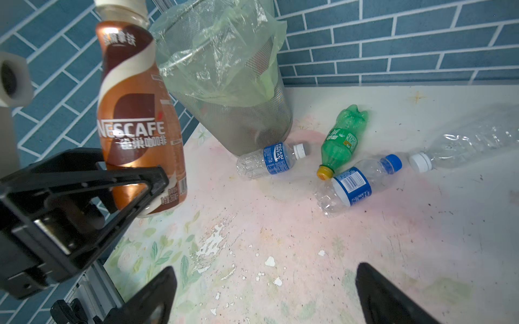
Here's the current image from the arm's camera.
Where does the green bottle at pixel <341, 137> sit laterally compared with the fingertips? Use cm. right: 15.6
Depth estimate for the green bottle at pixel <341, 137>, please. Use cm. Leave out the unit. 35.7
